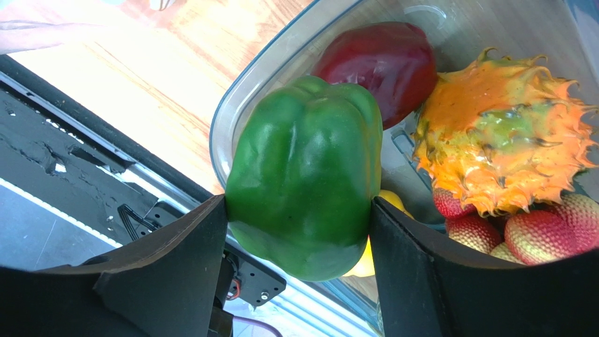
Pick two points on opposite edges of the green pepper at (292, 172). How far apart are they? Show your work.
True size ≈ 6.8 cm
Endpoints: (233, 158), (377, 194)
Size in the image = √((377 - 233)² + (194 - 158)²) = 148 px
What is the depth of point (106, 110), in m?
0.30
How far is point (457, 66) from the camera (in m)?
0.25
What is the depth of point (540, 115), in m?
0.16
